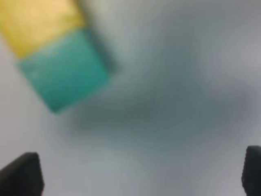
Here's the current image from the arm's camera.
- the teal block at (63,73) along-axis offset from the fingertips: 5.3 centimetres
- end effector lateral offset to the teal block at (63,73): Left: 4.4 centimetres
